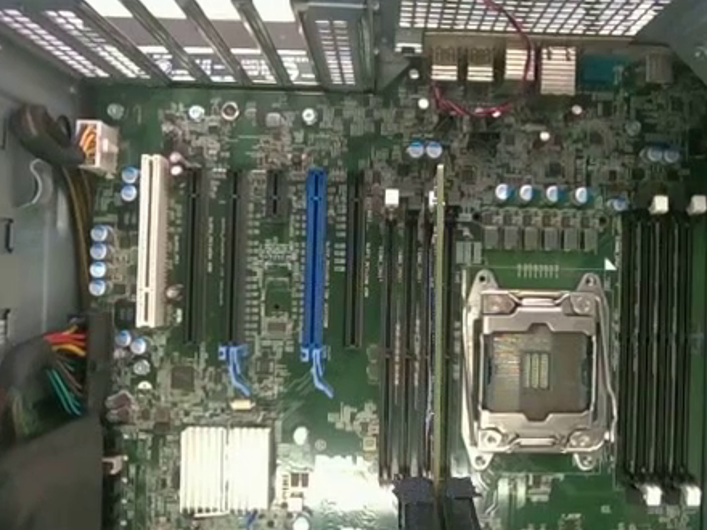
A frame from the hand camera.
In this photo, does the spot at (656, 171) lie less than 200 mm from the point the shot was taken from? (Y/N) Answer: N
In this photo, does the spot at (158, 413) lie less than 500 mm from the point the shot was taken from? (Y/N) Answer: Y
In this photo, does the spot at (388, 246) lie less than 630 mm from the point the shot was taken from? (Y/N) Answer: Y
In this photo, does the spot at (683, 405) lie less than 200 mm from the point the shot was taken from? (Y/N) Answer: N
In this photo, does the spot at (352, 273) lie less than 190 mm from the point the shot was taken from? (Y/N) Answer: N
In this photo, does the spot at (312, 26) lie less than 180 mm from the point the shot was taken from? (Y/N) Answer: N
